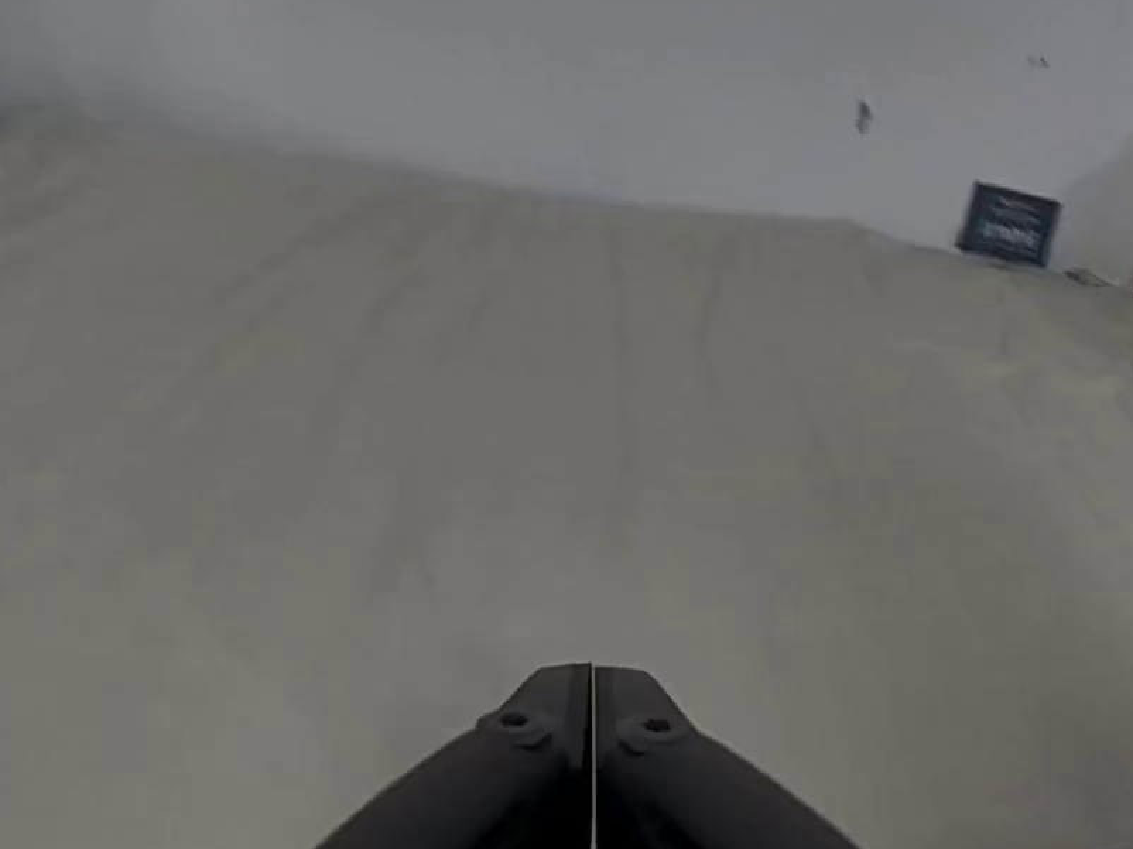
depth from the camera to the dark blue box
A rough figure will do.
approx. 1210 millimeters
